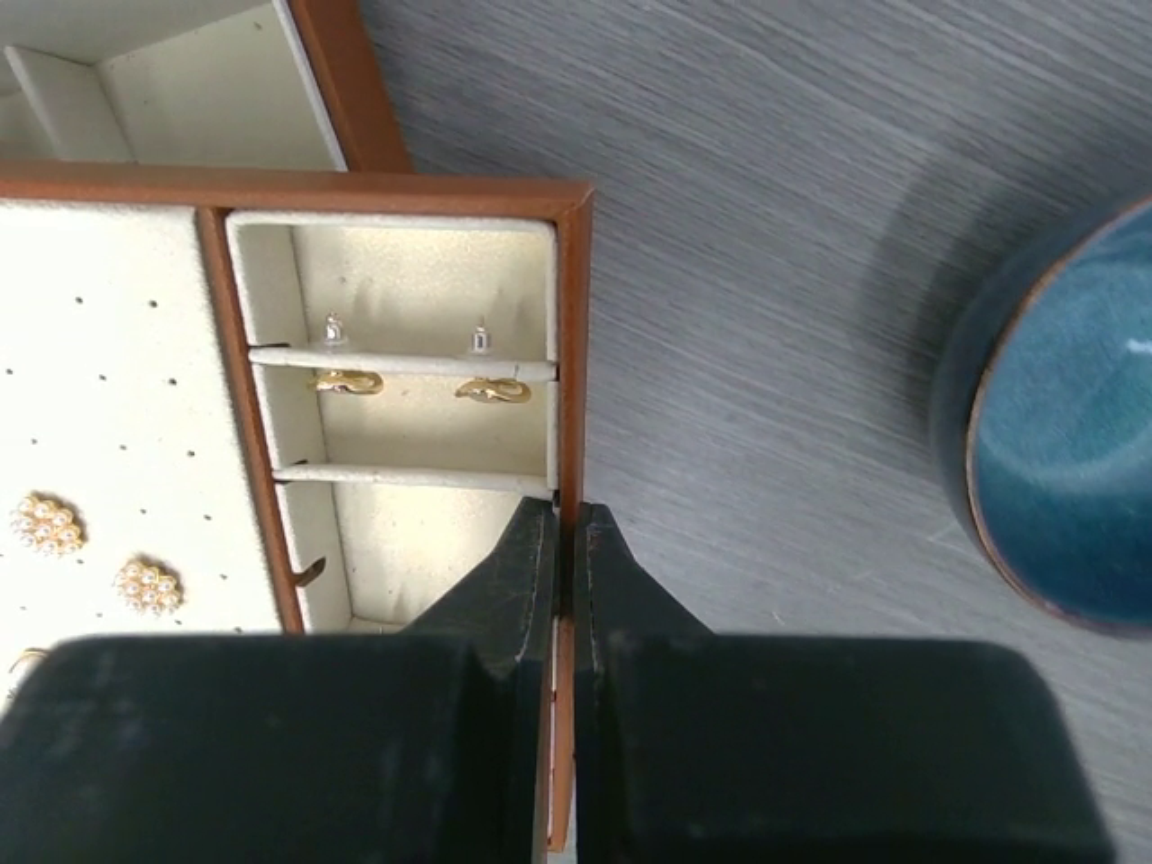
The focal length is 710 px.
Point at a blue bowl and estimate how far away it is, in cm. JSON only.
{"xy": [1041, 391], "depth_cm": 25.3}
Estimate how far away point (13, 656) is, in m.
0.161
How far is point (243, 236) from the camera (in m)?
0.115
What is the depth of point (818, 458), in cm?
27.1
